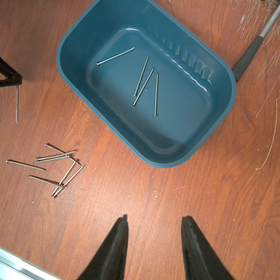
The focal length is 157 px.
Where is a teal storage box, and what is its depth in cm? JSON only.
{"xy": [226, 96], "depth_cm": 21.5}
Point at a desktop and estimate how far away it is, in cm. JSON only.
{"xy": [254, 193], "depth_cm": 24.8}
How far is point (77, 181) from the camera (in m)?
0.271
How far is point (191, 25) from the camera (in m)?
0.281
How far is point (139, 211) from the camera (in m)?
0.259
